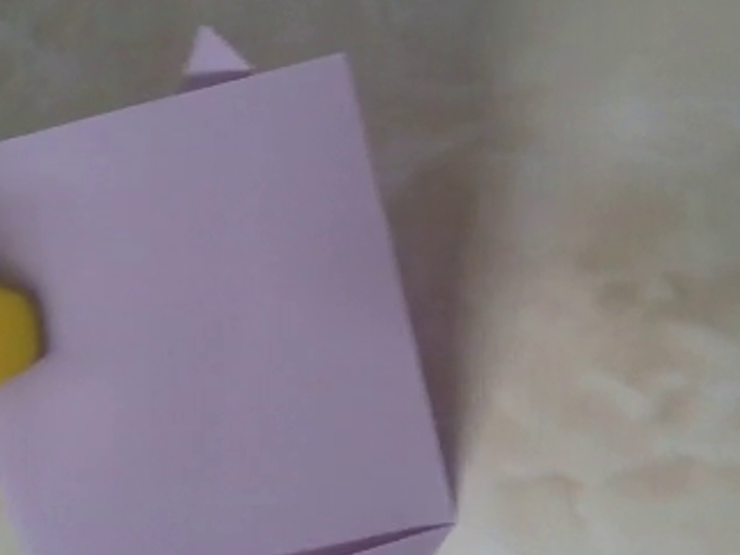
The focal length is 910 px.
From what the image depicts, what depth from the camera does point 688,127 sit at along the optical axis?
17.4cm

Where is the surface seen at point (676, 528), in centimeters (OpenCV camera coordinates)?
(5.5, 4.5, 16.6)

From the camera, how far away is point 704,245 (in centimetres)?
16.9

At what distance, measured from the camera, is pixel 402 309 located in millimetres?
182

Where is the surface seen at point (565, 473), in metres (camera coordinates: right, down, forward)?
(0.038, 0.039, 0.181)

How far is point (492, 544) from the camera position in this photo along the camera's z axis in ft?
0.623

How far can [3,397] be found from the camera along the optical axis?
0.605ft

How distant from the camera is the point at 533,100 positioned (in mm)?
197

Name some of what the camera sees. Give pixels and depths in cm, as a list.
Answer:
- folded paper (206, 348): 17.8 cm

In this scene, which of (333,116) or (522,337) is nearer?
(333,116)

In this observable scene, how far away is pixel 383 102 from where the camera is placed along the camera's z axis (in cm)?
22.4

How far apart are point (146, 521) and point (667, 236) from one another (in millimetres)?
119

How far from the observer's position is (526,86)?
0.198 meters

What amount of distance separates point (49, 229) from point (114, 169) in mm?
18

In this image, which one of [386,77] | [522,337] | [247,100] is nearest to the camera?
[247,100]

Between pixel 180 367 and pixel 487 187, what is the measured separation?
3.02 inches

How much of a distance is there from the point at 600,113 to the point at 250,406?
9.1 centimetres

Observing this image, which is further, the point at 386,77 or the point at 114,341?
the point at 386,77
